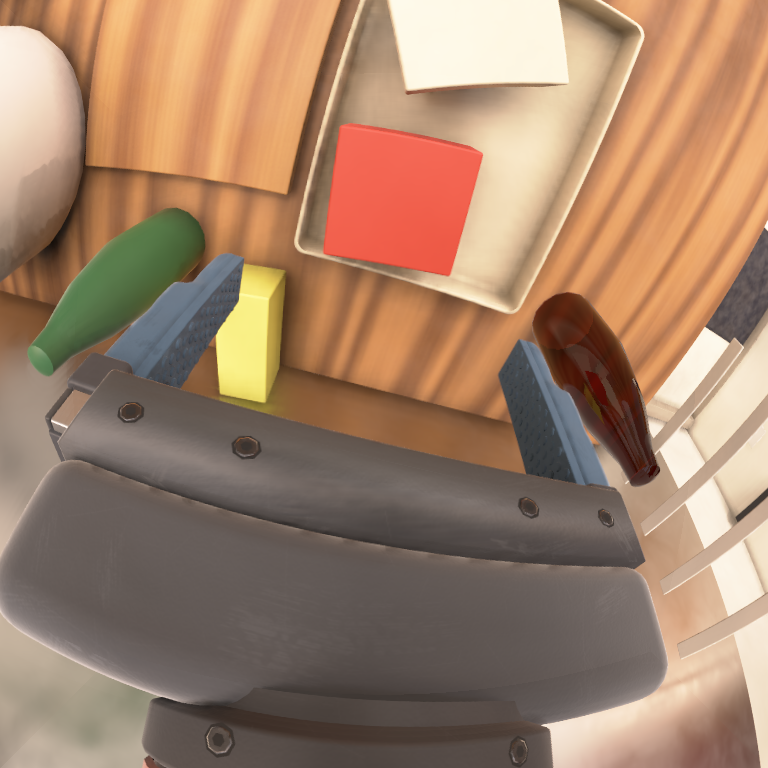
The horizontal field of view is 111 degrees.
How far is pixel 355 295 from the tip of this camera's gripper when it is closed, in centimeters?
23.0

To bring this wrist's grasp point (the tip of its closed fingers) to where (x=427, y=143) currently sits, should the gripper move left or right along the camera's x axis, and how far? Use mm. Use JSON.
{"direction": "right", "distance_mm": 28}

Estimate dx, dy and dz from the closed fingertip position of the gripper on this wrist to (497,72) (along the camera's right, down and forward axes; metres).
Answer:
(0.067, -0.154, 0.022)

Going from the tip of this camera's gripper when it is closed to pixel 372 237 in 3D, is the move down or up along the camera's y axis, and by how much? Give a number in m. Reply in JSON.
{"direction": "up", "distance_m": 0.072}

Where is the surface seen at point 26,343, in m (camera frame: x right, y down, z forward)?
(-0.425, -0.048, 0.333)

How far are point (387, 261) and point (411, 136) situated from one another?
0.087m

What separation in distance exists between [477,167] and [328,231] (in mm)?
106

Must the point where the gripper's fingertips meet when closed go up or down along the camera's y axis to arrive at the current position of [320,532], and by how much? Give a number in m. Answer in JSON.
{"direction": "down", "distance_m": 0.047}

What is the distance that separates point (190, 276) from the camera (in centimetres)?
36.0

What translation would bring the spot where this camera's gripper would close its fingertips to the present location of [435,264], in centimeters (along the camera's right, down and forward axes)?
(3.7, -5.6, 11.0)

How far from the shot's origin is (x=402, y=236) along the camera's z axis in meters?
0.249

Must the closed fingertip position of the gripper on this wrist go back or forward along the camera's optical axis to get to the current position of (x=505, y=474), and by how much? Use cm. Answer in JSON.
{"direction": "back", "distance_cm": 7.9}

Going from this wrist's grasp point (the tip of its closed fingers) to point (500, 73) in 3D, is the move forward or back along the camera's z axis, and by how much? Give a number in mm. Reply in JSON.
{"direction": "forward", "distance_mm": 22}

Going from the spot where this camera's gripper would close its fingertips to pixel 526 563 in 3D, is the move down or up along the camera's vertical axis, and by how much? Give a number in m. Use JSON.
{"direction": "down", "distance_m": 0.056}

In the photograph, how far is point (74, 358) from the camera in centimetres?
34.7

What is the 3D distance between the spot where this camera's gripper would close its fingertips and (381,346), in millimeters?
258

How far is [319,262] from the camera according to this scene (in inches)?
13.81

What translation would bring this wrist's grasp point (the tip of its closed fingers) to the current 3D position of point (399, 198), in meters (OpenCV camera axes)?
(0.011, -0.092, 0.082)

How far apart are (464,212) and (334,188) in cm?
8.5

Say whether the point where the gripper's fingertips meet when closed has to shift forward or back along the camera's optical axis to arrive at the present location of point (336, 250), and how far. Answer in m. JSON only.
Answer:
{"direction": "forward", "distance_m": 0.106}
